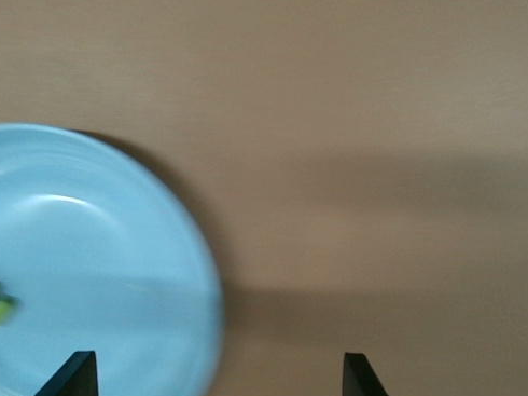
Move the end effector until it points at the blue plate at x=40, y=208 — how far in each direction, sideways and vertical? Measure in inches. No need to be exact. left: 4 / up: 2
Question for the scene: gripper goes 5 inches ahead in its facing direction — is the blue plate still beyond it? Reply YES or NO. NO.
